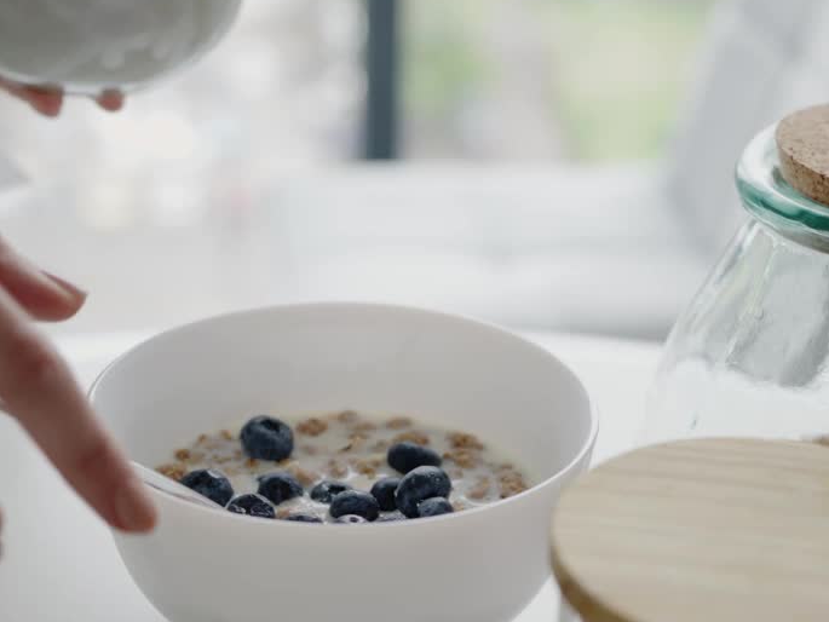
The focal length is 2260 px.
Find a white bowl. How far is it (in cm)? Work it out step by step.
Location: (347, 569)
Endpoints: (119, 536), (583, 466)
Apparent size = √((583 - 119)² + (536 - 466)²) = 469 px
True size ≈ 13.1 cm
Distance = focal length · true size / apparent size = 2260 · 13.1 / 469 = 63.1 cm
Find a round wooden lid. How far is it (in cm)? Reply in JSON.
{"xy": [771, 570], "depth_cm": 52.0}
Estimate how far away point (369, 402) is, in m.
0.761
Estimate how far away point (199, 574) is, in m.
0.607
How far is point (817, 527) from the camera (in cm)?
53.7
